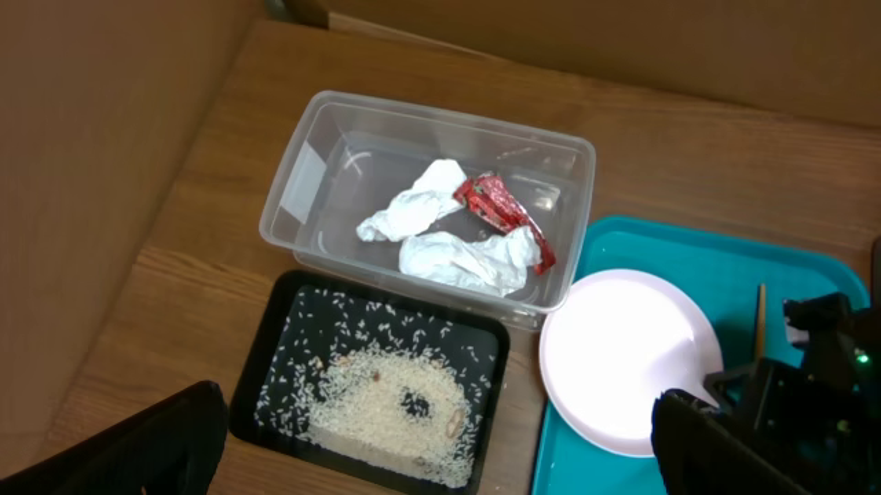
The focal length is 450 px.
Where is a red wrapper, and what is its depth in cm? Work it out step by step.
Position in the image: (482, 193)
Endpoints: (468, 179), (555, 259)
Size in the image = √((555 − 468)² + (259 − 179)²) = 118 px
Real size ≈ 13.4 cm
Distance = focal length × real size ÷ size in the image = 450 × 13.4 ÷ 118 = 51.1 cm
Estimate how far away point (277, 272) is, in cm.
54.8
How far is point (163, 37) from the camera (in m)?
0.534
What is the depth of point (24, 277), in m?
0.450
